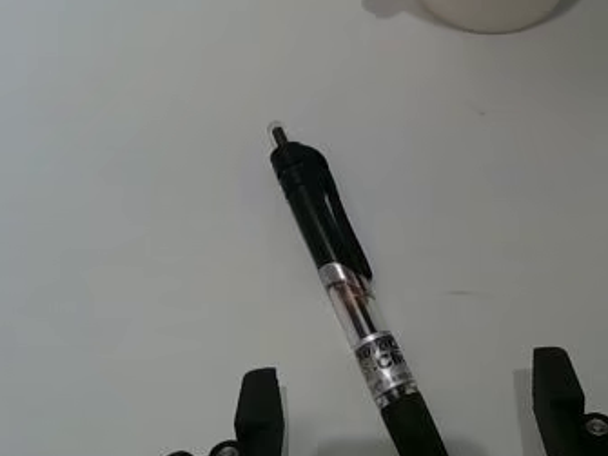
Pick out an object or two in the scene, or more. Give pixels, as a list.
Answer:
- black clear-barrelled pen [349, 293]

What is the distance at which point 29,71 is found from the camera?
0.256 metres

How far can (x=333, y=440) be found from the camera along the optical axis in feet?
0.675

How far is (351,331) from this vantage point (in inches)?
8.32

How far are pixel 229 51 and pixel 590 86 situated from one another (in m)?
0.130

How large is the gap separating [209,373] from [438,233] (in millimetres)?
80

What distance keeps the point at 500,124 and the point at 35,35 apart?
16.9 cm

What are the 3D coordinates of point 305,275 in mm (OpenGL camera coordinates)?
(1, -14, -223)

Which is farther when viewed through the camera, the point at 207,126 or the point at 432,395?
the point at 207,126

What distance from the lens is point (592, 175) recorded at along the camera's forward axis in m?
0.231

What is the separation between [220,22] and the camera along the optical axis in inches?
10.24

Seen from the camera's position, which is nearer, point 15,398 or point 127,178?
point 15,398

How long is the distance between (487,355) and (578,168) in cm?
7.2

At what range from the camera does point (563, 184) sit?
0.755 feet

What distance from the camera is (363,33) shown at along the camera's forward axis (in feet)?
0.835

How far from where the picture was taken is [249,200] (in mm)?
233

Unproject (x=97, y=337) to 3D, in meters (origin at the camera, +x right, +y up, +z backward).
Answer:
(-0.059, -0.031, -0.219)
